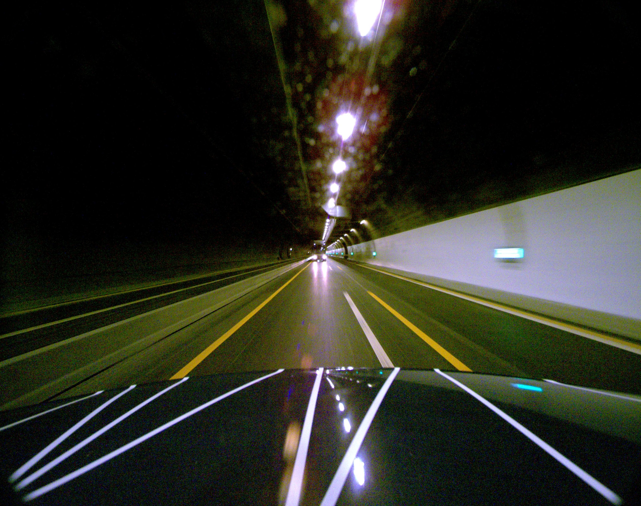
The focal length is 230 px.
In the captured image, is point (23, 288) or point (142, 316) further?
point (23, 288)

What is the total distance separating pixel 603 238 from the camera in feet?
16.9

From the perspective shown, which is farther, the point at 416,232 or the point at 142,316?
the point at 416,232

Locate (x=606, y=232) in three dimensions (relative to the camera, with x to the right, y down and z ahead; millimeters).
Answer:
(6432, -516, 5084)

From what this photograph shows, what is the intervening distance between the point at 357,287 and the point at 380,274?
17.2 ft

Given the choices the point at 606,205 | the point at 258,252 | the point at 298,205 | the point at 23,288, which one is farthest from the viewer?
the point at 258,252

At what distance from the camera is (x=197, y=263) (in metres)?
18.5

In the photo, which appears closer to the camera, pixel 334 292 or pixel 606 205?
pixel 606 205

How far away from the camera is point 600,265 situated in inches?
206

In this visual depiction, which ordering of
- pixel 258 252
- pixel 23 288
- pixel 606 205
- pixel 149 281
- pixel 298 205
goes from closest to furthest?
pixel 606 205 < pixel 23 288 < pixel 149 281 < pixel 298 205 < pixel 258 252

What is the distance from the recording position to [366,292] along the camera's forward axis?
8938 millimetres

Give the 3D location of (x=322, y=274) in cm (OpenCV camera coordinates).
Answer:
(8, 146, 1757)

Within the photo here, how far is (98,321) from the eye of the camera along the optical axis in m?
5.99

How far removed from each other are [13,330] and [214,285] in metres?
7.28

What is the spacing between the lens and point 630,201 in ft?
15.1

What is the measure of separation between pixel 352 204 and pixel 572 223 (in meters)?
17.5

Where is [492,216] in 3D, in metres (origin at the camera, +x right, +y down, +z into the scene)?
(6.25, -1.42, 8.24)

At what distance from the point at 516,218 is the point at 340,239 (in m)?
52.9

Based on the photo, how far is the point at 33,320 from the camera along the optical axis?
627cm

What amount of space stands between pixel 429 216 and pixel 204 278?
15545 millimetres

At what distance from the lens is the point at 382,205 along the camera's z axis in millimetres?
17578

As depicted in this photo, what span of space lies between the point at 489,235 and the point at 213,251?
21.0 m

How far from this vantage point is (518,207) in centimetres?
710
